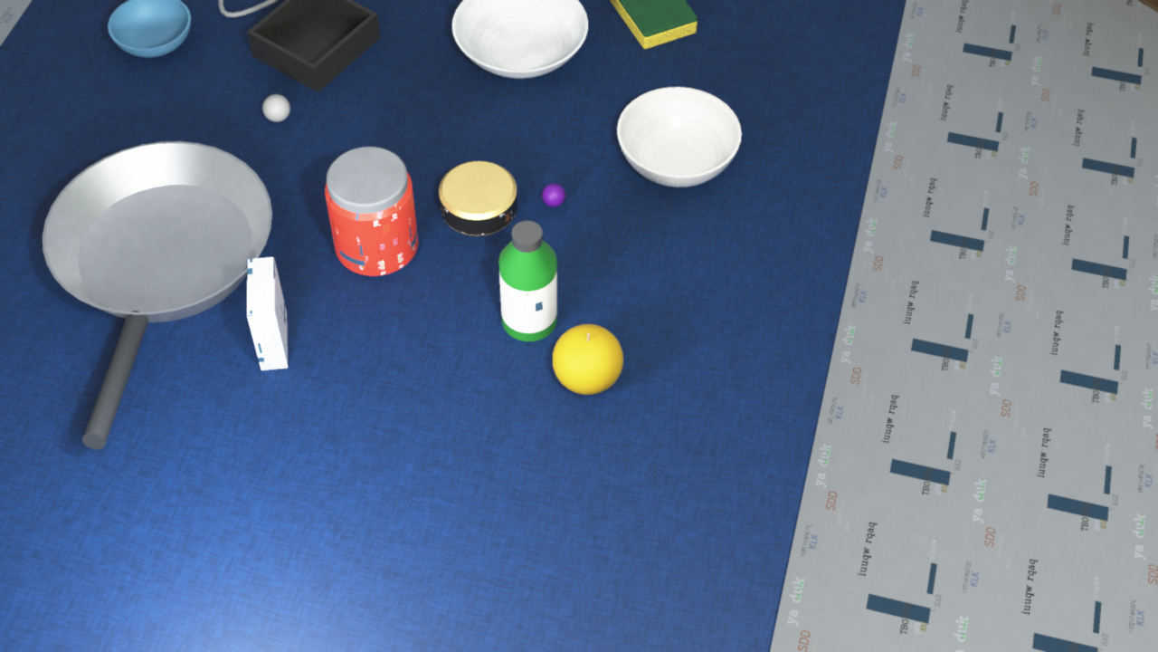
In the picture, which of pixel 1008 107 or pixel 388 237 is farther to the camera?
pixel 1008 107

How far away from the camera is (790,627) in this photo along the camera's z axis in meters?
2.339

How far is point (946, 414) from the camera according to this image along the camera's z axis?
8.413 ft

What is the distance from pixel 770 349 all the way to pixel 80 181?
765 mm

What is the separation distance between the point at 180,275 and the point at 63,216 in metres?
0.143

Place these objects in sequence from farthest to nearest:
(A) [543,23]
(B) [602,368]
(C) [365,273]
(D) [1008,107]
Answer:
1. (D) [1008,107]
2. (A) [543,23]
3. (C) [365,273]
4. (B) [602,368]

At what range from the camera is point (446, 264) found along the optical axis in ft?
5.648

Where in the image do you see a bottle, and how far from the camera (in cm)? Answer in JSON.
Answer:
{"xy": [528, 284], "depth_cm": 158.5}

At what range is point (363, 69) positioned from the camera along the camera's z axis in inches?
74.75

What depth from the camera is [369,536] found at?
4.995 feet

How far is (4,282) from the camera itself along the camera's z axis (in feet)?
5.583

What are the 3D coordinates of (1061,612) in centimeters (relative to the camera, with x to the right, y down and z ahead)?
(71.1, 42.2, 235.6)

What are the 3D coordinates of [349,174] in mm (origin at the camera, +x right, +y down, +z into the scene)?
(-236, -156, 1644)

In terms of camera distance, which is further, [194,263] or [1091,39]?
[1091,39]

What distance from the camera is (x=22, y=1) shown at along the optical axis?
10.256 ft

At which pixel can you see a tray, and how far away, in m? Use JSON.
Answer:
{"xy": [314, 38], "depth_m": 1.925}

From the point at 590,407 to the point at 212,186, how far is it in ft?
1.666

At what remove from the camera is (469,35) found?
1905 mm

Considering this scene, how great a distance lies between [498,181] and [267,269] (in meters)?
0.288
